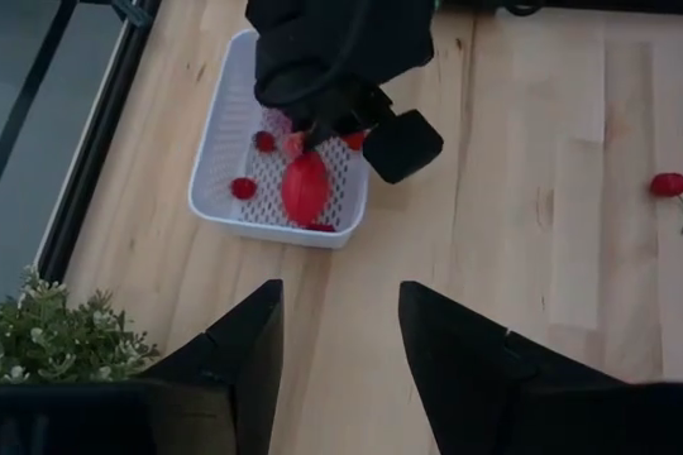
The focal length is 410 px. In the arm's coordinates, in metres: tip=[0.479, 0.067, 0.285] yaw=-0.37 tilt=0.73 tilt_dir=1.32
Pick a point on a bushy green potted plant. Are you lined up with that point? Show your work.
Bushy green potted plant: pixel (12, 341)
Where the gripper would land if it went straight down: (351, 366)
Error right in the picture ≈ -0.189 m
Error up in the picture ≈ 0.003 m
Picture right, in the arm's axes = (cos(yaw), sin(yaw)) = (cos(-0.37), sin(-0.37)) = (0.932, -0.362)
Picture up, in the arm's axes = (-sin(yaw), cos(yaw)) = (0.362, 0.932)
Move = error right * picture right + error up * picture up = -0.189 * (0.932, -0.362) + 0.003 * (0.362, 0.932) = (-0.175, 0.071) m
Target = tip + move = (0.479, 0.067) + (-0.175, 0.071) = (0.304, 0.138) m
Length of the move = sqrt((-0.175)^2 + 0.071^2) = 0.189 m
Lined up (within 0.02 m)? 0.189 >= 0.02, so no
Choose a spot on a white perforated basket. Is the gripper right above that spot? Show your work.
White perforated basket: pixel (214, 164)
Where the gripper would land if it went straight down: (351, 366)
Error right in the picture ≈ -0.125 m
Error up in the picture ≈ 0.185 m
Picture right, in the arm's axes = (cos(yaw), sin(yaw)) = (cos(-0.37), sin(-0.37)) = (0.932, -0.362)
Picture up, in the arm's axes = (-sin(yaw), cos(yaw)) = (0.362, 0.932)
Move = error right * picture right + error up * picture up = -0.125 * (0.932, -0.362) + 0.185 * (0.362, 0.932) = (-0.050, 0.218) m
Target = tip + move = (0.479, 0.067) + (-0.050, 0.218) = (0.429, 0.285) m
Length of the move = sqrt((-0.050)^2 + 0.218^2) = 0.224 m
Lined up (within 0.02 m)? 0.224 >= 0.02, so no
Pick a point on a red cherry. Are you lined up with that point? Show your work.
Red cherry: pixel (669, 186)
Where the gripper would land if it went straight down: (351, 366)
Error right in the picture ≈ 0.300 m
Error up in the picture ≈ 0.154 m
Picture right, in the arm's axes = (cos(yaw), sin(yaw)) = (cos(-0.37), sin(-0.37)) = (0.932, -0.362)
Picture up, in the arm's axes = (-sin(yaw), cos(yaw)) = (0.362, 0.932)
Move = error right * picture right + error up * picture up = 0.300 * (0.932, -0.362) + 0.154 * (0.362, 0.932) = (0.335, 0.035) m
Target = tip + move = (0.479, 0.067) + (0.335, 0.035) = (0.814, 0.102) m
Length of the move = sqrt(0.335^2 + 0.035^2) = 0.337 m
Lined up (within 0.02 m)? 0.337 >= 0.02, so no
